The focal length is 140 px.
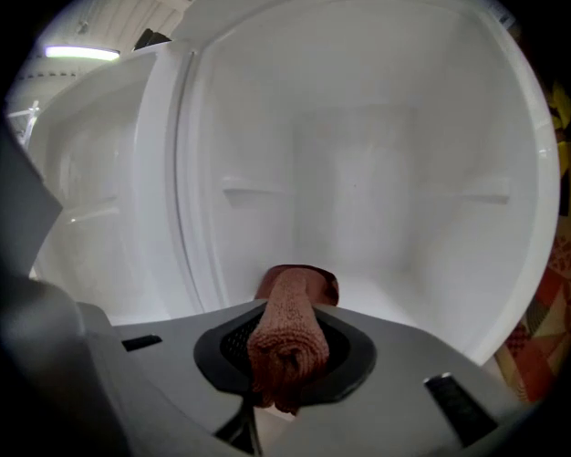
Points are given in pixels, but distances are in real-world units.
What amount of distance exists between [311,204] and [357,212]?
0.243ft

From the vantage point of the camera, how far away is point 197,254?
114 millimetres

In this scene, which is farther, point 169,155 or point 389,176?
point 389,176

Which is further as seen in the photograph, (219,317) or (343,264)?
(343,264)

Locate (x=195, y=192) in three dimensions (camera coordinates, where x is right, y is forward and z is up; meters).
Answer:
(-0.076, 0.103, 0.031)

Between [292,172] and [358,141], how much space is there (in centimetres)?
11.6

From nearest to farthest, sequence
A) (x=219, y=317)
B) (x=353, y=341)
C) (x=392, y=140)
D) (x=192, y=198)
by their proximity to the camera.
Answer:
(x=353, y=341), (x=219, y=317), (x=192, y=198), (x=392, y=140)

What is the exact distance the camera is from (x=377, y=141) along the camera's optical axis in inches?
6.27

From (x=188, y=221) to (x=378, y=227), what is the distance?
0.240 metres

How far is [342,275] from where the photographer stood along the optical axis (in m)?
0.221

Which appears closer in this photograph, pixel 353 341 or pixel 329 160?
pixel 353 341

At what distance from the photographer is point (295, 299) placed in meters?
0.083

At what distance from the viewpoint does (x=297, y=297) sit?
3.36 inches

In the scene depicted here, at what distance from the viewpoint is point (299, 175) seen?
218 millimetres

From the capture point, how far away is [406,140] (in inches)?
5.39

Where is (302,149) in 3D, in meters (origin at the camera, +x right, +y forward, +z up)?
(0.027, 0.204, 0.129)

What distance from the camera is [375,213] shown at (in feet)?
0.611

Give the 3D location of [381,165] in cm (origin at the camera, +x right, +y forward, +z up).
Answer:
(14.1, 16.6, 9.2)

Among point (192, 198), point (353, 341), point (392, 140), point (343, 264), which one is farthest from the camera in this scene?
point (343, 264)

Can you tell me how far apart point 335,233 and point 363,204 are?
0.063 m

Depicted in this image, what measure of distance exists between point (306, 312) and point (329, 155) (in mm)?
211

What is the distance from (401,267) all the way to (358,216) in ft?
0.353

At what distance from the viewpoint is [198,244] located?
0.373ft
